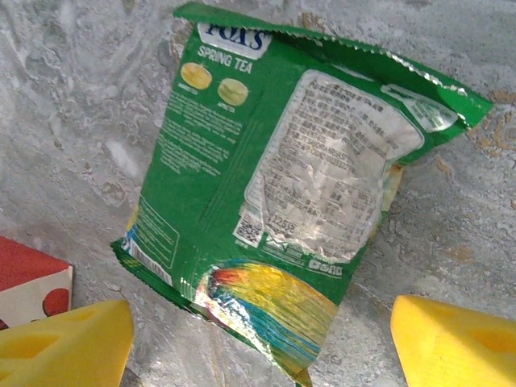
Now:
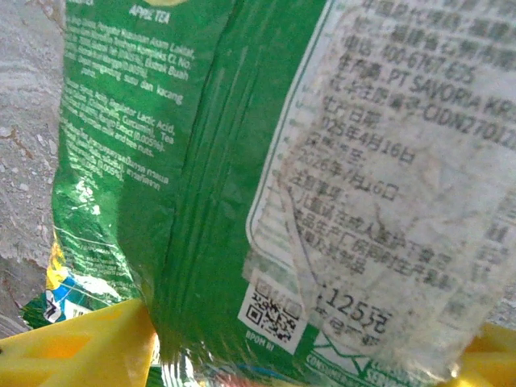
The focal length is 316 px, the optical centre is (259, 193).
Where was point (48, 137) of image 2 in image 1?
[140, 296]
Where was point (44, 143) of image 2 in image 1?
[137, 298]
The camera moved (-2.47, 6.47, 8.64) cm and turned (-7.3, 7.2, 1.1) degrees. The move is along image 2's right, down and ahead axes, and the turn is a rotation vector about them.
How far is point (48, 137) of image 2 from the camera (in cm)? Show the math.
Same point in image 1: (140, 296)
Lens distortion: small
Without the rotation = (140, 296) rotated by (7.3, -7.2, -1.1) degrees = (99, 260)
Shift in y = 260 - 137 = 123 px
Pixels from centre = 260 - 193 = 67 px
Depth = (focal length × move down - pixels from centre × move ahead) / shift = (316 × 6.47 - 67 × 8.64) / 123 = (2044.52 - 578.88) / 123 = 1465.64 / 123 = 11.9 cm
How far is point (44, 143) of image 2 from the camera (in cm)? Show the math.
Same point in image 1: (137, 298)
Lens distortion: small
Without the rotation = (137, 298) rotated by (7.3, -7.2, -1.1) degrees = (96, 262)
Shift in y = 262 - 143 = 119 px
Pixels from centre = 262 - 193 = 69 px
Depth = (focal length × move down - pixels from centre × move ahead) / shift = (316 × 6.47 - 69 × 8.64) / 119 = (2044.52 - 596.16) / 119 = 1448.36 / 119 = 12.2 cm
